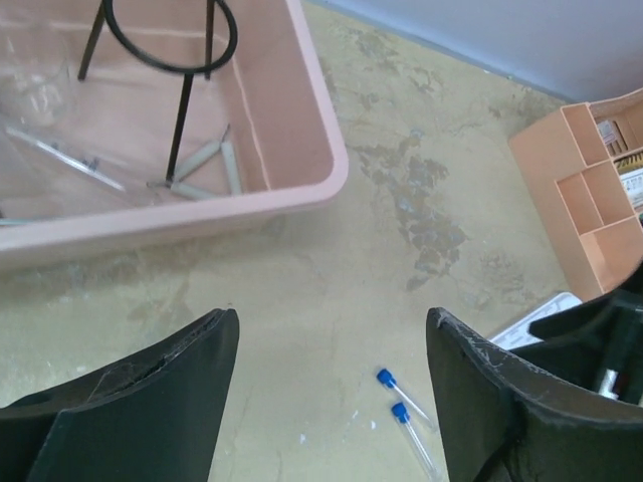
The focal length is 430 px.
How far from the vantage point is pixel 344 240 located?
0.444 meters

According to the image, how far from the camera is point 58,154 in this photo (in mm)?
349

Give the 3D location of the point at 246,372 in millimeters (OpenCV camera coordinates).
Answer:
(-63, 111, 370)

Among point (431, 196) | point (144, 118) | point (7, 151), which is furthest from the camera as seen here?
point (431, 196)

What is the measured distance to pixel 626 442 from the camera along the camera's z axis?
1.63 inches

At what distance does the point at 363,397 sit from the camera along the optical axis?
0.407m

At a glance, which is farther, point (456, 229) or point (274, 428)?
point (456, 229)

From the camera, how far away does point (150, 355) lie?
0.099m

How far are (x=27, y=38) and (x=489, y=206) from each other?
19.57 inches

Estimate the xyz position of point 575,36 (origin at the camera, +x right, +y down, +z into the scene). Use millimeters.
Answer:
(359, -290, 584)

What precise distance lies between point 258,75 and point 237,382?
25.5 centimetres

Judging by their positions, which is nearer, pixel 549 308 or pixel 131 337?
pixel 131 337

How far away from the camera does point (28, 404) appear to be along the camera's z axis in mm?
73

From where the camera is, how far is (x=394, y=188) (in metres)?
0.489

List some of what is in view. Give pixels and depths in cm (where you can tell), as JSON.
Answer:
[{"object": "glass flask", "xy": [22, 81]}, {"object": "black wire ring stand", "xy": [172, 60]}, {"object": "thin rod", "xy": [66, 162], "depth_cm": 35.0}]

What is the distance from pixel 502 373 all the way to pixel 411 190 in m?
0.428

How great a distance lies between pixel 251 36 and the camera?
36.0 centimetres

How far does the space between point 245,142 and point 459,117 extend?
314 millimetres
